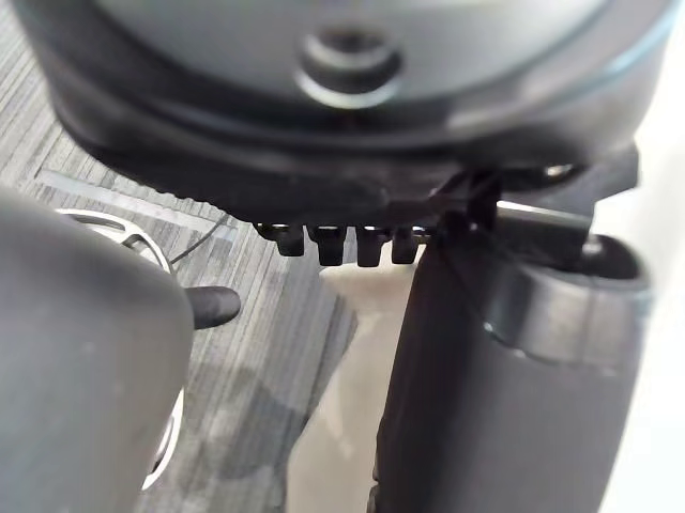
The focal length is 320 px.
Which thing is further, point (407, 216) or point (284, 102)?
point (407, 216)

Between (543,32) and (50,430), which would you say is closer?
(543,32)

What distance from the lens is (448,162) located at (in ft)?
0.173

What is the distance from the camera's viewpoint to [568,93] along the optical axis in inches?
1.70

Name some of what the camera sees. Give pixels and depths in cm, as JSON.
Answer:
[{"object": "floor", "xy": [268, 353], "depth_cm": 61.5}]

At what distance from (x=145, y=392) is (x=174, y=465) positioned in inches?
23.30

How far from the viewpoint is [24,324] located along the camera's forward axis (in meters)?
0.073

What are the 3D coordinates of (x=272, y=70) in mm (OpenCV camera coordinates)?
(-12, -29, 44)

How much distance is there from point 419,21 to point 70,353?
102 mm

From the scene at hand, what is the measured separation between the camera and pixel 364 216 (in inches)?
2.92

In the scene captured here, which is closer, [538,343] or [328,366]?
[538,343]

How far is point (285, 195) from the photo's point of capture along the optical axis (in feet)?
0.217

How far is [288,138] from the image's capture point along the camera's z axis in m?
0.051

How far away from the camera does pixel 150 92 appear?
46 mm

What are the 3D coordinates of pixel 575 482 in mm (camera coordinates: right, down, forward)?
(36, 35, 52)

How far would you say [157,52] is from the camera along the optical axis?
4.3 cm

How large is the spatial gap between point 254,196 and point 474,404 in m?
0.059

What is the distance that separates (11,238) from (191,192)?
0.052 meters
